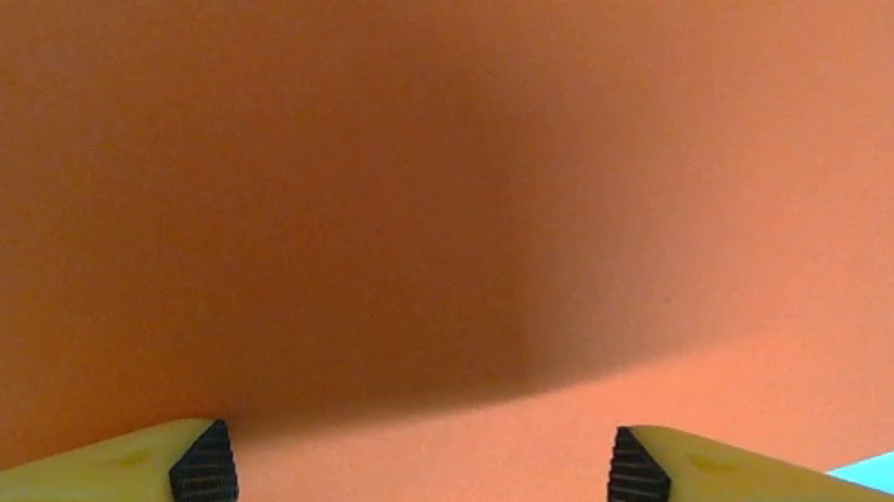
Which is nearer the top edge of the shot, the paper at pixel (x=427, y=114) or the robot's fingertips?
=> the paper at pixel (x=427, y=114)
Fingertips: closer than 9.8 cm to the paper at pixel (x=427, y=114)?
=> yes
